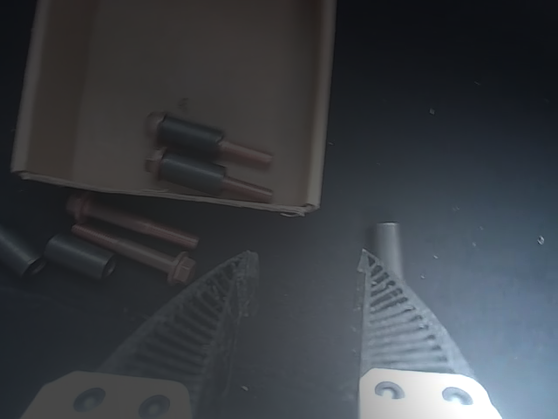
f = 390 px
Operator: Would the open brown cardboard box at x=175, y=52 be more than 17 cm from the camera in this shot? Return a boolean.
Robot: True
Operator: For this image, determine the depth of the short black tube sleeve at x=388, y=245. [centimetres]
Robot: 23.1
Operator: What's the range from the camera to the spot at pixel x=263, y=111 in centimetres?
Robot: 25.3
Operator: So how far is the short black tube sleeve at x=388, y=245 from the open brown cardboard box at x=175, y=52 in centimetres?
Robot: 18.0
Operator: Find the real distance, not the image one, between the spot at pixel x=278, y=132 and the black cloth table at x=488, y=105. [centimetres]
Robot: 13.7
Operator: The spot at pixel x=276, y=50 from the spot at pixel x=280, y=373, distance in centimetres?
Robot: 20.3
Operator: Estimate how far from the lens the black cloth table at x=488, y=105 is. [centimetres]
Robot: 25.7
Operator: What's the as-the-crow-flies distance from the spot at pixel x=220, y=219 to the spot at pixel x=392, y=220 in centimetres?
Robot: 10.8
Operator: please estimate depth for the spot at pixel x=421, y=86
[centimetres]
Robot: 26.0
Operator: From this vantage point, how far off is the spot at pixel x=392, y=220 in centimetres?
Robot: 24.9
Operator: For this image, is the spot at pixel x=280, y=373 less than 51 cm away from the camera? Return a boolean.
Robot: True
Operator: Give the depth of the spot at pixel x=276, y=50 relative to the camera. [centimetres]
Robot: 25.7
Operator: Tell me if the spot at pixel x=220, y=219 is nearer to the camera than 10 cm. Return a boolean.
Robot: False
